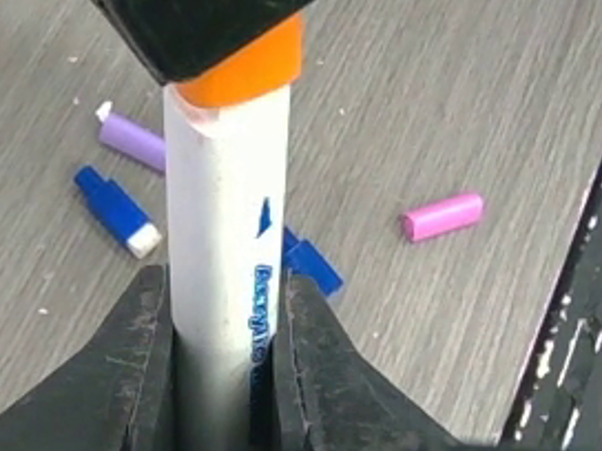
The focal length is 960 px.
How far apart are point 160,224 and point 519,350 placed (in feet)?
0.479

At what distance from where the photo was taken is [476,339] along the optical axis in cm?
37.5

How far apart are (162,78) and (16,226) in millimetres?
295

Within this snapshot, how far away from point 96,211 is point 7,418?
275 millimetres

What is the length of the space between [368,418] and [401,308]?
0.288 m

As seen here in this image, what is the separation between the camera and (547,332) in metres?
0.382

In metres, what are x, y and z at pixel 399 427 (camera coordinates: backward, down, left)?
(-0.087, 0.018, -0.009)

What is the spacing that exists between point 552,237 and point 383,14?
4.62 inches

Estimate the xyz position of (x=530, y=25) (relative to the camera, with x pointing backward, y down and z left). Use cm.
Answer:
(-42.5, -8.8, -10.0)

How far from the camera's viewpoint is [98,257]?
35.8 centimetres

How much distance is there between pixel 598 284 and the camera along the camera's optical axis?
39.3cm

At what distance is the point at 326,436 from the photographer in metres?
0.083

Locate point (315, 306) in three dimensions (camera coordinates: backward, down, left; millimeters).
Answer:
(-125, 10, -2)

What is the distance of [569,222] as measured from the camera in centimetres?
39.9

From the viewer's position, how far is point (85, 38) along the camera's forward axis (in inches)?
15.11

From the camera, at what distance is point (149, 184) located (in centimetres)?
37.0

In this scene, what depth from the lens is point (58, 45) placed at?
381 millimetres

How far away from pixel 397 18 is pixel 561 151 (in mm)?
89
